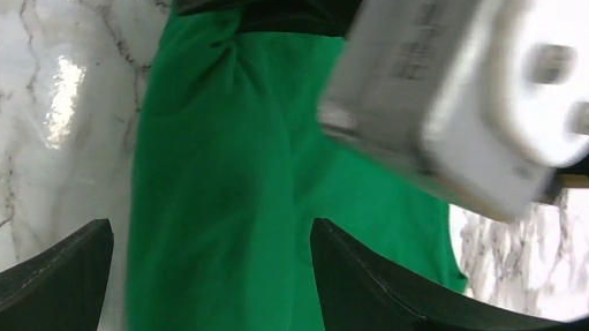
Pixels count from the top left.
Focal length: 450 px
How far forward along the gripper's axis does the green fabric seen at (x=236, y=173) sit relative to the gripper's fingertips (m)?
0.037 m.
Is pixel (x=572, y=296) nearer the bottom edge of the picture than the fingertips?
Yes.
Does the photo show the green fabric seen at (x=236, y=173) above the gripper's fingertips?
Yes.
